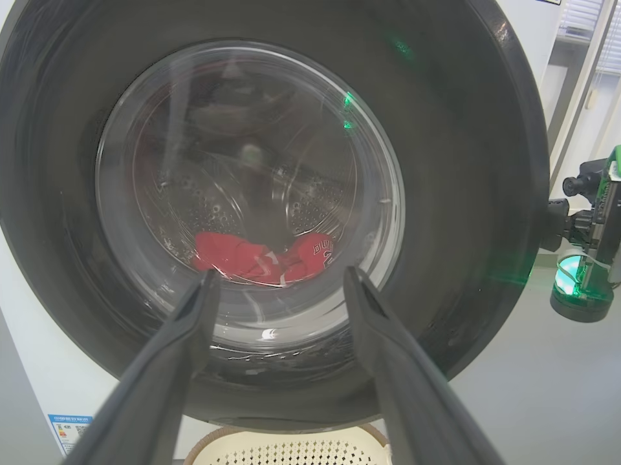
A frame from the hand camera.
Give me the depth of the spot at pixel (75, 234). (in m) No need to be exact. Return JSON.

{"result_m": 0.31}

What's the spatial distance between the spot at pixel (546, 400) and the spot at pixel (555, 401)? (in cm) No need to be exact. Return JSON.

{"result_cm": 2}

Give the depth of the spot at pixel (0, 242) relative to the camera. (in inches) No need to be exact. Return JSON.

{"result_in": 12}

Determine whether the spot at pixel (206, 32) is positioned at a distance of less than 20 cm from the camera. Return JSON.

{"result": false}

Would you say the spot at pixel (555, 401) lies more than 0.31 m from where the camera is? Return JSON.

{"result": true}

